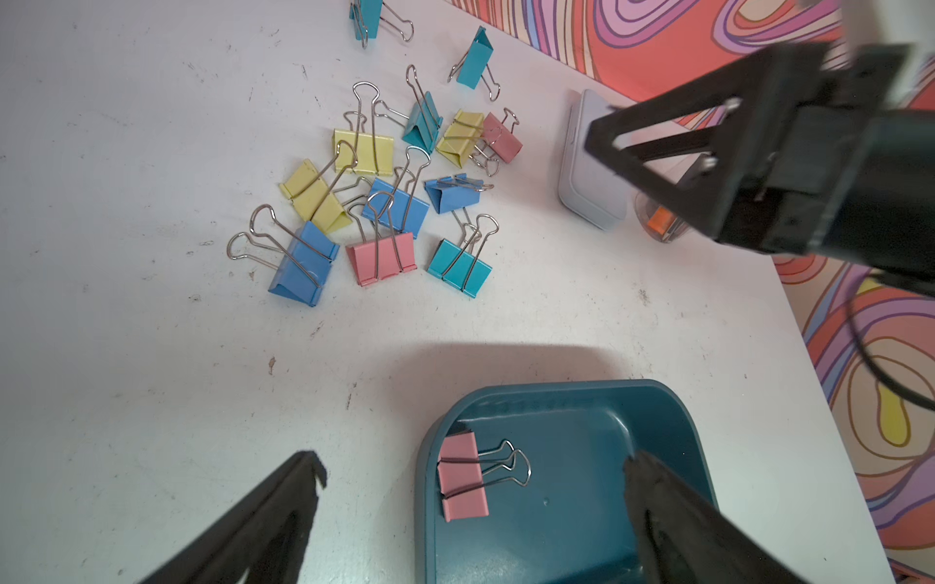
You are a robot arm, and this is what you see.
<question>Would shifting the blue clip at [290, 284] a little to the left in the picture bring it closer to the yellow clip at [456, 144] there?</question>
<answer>no</answer>
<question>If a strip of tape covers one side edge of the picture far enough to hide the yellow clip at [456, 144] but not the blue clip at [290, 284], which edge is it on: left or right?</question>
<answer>right</answer>
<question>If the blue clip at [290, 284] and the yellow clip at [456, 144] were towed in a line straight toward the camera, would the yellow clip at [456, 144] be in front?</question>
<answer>no</answer>
